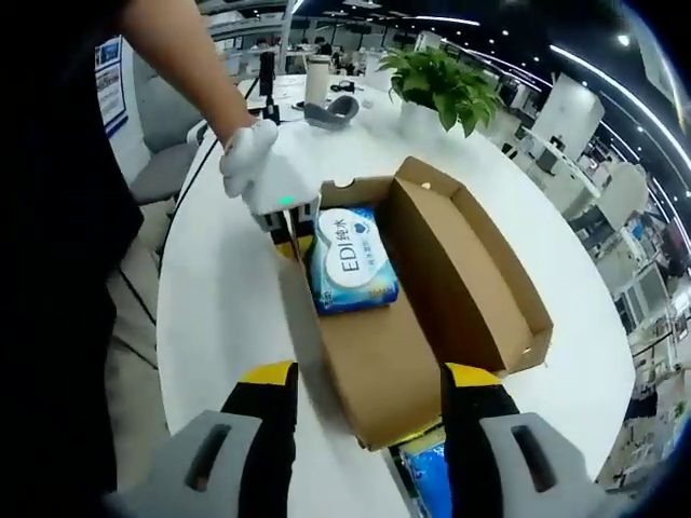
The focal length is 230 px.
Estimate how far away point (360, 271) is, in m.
0.247
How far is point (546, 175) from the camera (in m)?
2.859
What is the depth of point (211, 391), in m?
0.187
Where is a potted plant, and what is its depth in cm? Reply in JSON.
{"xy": [437, 86], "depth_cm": 44.2}
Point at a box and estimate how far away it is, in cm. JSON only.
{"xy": [469, 308], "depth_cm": 22.0}
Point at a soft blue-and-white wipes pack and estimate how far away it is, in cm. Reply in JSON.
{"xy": [351, 270], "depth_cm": 24.5}
